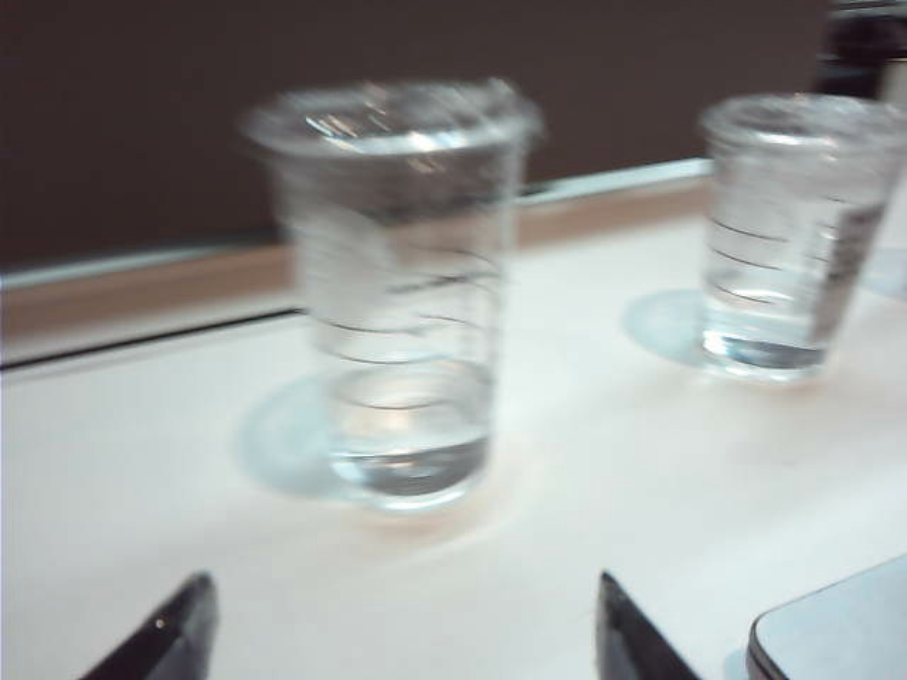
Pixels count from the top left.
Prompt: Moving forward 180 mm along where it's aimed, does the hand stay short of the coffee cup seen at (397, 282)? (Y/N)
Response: N.

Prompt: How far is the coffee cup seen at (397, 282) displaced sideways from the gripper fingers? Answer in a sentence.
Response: It comes to 14 mm to the left.

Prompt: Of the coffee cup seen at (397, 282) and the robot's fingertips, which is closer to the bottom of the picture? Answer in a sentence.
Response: The robot's fingertips are closer to the bottom edge than the coffee cup seen at (397, 282).

